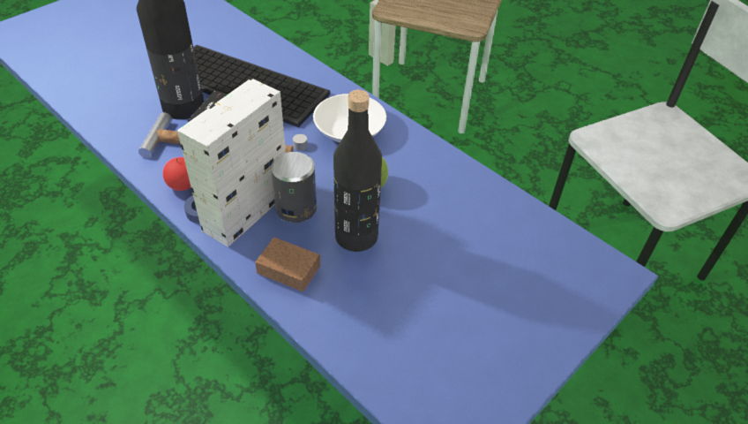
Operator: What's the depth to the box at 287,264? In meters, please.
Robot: 1.07 m
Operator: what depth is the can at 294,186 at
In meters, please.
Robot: 1.10 m
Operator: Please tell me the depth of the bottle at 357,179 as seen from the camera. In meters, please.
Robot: 1.01 m
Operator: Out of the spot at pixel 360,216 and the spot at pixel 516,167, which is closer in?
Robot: the spot at pixel 360,216
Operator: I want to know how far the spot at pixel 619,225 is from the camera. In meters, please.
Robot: 2.38 m
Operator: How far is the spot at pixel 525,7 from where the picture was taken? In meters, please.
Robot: 3.42 m
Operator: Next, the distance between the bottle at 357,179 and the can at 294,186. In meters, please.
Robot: 0.15 m
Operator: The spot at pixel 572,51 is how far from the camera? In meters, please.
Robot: 3.15 m
